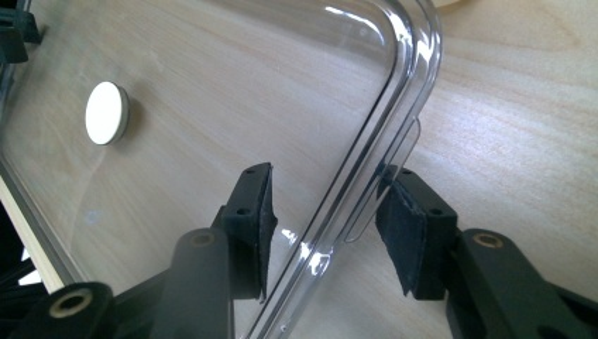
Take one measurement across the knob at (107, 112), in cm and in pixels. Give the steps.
Physical size ~ 3.8 cm
Endpoints: (107, 82), (107, 143)
Apparent size = 143 - 82 = 61 px
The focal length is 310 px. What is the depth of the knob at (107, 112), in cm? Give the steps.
Depth = focal length * physical size / apparent size = 310 * 3.8 / 61 = 19.3 cm
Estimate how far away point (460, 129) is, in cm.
10.2
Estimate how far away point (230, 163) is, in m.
0.143
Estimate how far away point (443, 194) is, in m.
0.102
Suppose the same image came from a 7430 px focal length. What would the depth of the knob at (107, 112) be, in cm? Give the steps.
Depth = focal length * physical size / apparent size = 7430 * 3.8 / 61 = 462.9 cm
